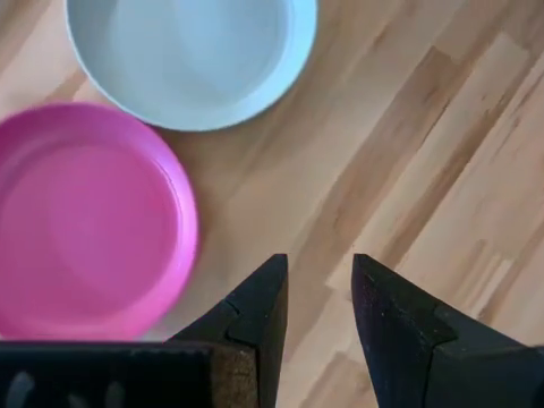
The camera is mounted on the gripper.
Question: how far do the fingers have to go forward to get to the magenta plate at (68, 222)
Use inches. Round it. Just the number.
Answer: 7

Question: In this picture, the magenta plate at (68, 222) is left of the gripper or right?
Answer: left

